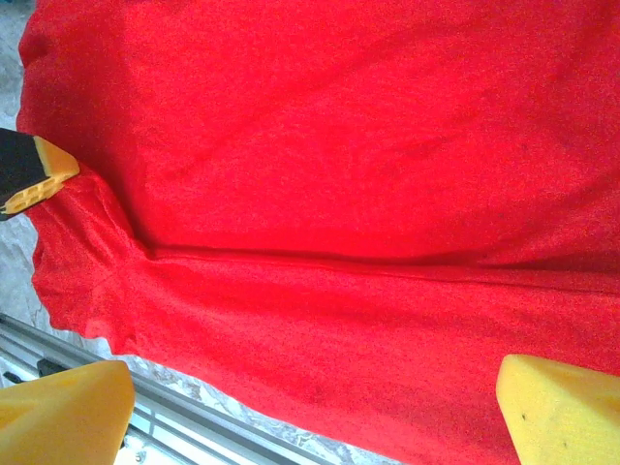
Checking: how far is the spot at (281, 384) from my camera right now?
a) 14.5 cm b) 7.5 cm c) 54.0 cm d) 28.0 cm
d

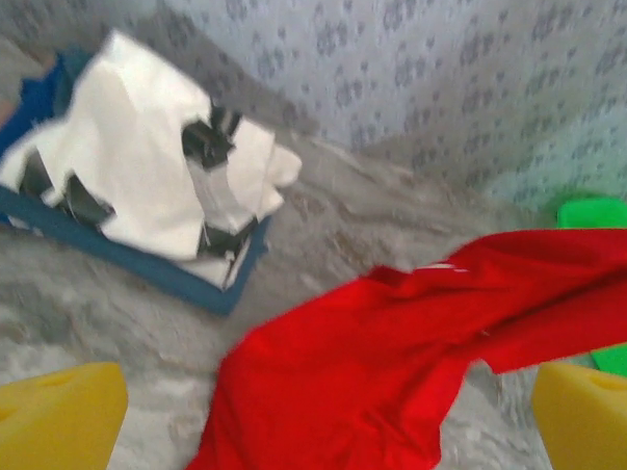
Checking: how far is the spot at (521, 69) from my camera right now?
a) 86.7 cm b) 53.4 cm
b

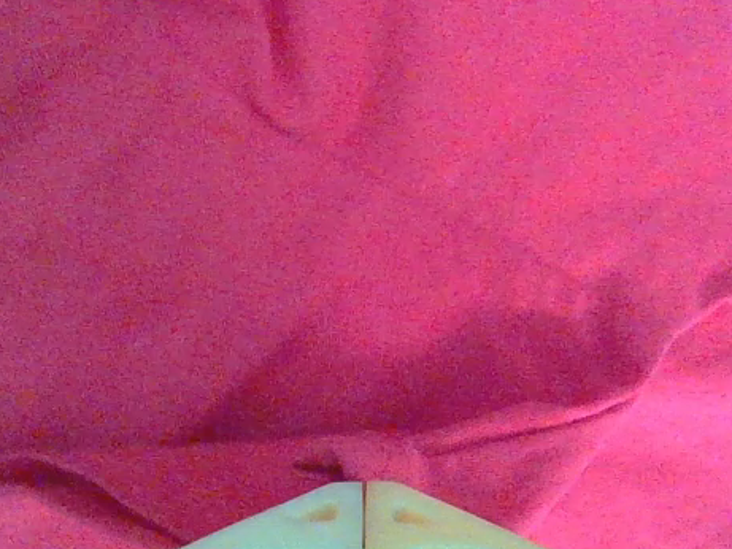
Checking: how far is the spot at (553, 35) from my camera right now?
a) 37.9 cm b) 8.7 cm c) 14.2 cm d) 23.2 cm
c

